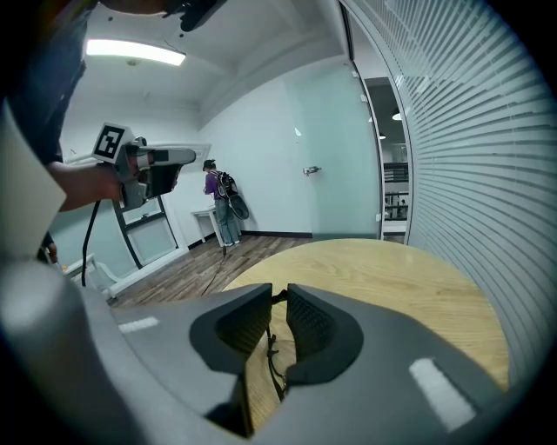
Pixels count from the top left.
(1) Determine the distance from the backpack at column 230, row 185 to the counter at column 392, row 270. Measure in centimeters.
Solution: 227
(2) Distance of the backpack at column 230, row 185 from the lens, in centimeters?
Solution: 209
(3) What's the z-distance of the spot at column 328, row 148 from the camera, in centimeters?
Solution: 137
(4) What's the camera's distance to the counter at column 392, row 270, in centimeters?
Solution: 23
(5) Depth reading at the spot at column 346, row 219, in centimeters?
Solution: 157
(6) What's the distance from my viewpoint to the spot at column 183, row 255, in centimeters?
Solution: 228
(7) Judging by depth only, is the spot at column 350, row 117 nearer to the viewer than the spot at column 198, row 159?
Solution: Yep
